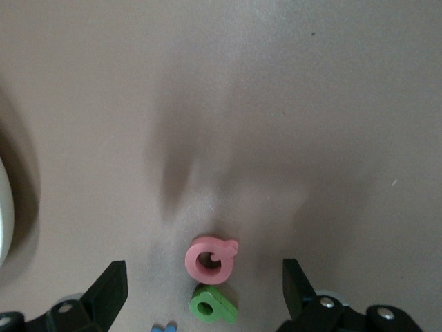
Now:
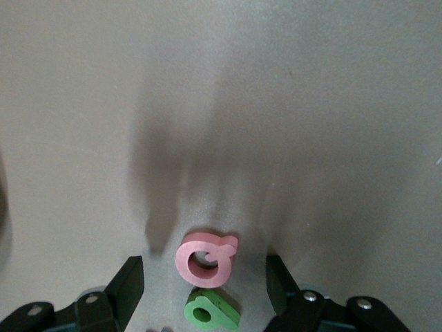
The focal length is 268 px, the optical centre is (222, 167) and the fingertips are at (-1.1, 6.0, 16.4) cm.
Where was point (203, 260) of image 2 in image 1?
[209, 260]
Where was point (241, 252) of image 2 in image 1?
[240, 254]
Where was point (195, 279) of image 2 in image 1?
[200, 277]
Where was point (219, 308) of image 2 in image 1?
[220, 303]
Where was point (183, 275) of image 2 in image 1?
[190, 273]
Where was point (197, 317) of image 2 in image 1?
[200, 310]
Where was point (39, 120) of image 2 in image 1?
[76, 139]
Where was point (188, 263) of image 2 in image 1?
[196, 262]
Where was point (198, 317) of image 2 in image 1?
[201, 311]
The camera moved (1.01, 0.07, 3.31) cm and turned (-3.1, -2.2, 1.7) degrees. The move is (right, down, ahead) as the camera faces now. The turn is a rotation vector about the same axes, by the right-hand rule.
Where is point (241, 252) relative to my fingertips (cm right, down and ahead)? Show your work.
Same point in image 1: (240, 254)
Lens distortion: small
With the camera's turn undone = (240, 254) rotated by (3.1, 2.2, -1.7) degrees = (252, 238)
Parallax in y = 238 - 252 = -14 px
Pixels from centre = 238 - 167 = 71 px
Depth = (focal length * move down - pixels from centre * move ahead) / parallax = (268 * 0.07 - 71 * 3.31) / (-14) = (18.76 - 235.01) / (-14) = -216.25 / (-14) = 15.4 cm
Right of the camera = (x - centre x) * depth / focal length = (241 - 222) * 15.4 / 268 = 1.1 cm
Down from the camera = (y - centre y) * depth / focal length = (252 - 167) * 15.4 / 268 = 4.9 cm
From the fingertips = (right, down, depth) - fingertips = (1.1, 4.9, 15.4) - (-1.1, 6.0, 16.4) = (2.2, -1.1, -1.0) cm
Between the fingers? maybe
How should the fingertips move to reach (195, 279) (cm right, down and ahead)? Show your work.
Same point in image 1: (200, 277)
Lens distortion: small
With the camera's turn undone = (200, 277) rotated by (3.1, 2.2, -1.7) degrees = (214, 261)
Parallax in x = 214 - 195 = 19 px
Pixels from centre = 214 - 222 = -8 px
Depth = (focal length * move right - pixels from centre * move ahead) / parallax = (268 * 1.01 - (-8) * 3.31) / 19 = (270.68 - (-26.48)) / 19 = 297.16 / 19 = 15.6 cm
Right of the camera = (x - centre x) * depth / focal length = (195 - 222) * 15.6 / 268 = -1.6 cm
Down from the camera = (y - centre y) * depth / focal length = (279 - 167) * 15.6 / 268 = 6.5 cm
From the fingertips = (right, down, depth) - fingertips = (-1.6, 6.5, 15.6) - (-1.1, 6.0, 16.4) = (-0.5, 0.5, -0.8) cm
Between the fingers? yes
